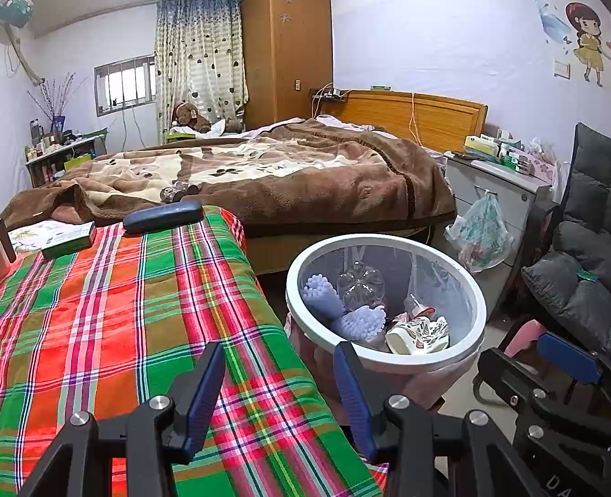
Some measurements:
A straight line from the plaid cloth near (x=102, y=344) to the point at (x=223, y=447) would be 16 cm long.
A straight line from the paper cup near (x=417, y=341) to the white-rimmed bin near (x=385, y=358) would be 12 cm long.
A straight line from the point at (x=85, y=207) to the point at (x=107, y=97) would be 215 cm long.
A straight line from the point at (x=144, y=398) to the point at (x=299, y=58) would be 238 cm long.
